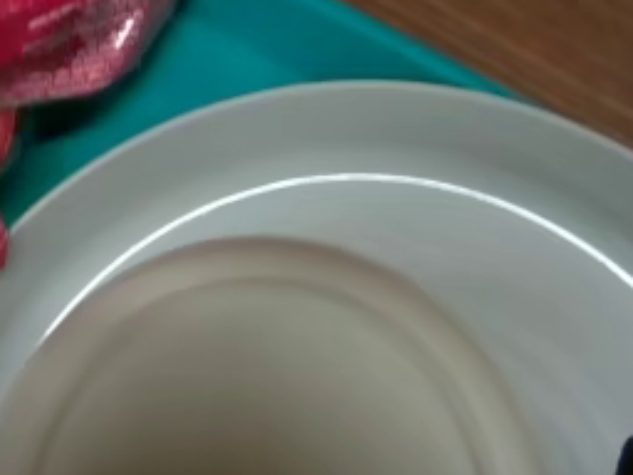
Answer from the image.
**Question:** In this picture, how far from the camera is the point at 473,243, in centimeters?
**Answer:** 17.3cm.

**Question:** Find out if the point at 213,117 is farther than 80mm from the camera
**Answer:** Yes.

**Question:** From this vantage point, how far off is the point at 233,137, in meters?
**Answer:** 0.166m.

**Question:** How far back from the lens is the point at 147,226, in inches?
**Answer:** 6.5in.

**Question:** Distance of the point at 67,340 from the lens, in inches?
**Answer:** 6.2in.

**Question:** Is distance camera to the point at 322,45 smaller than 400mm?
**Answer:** Yes.

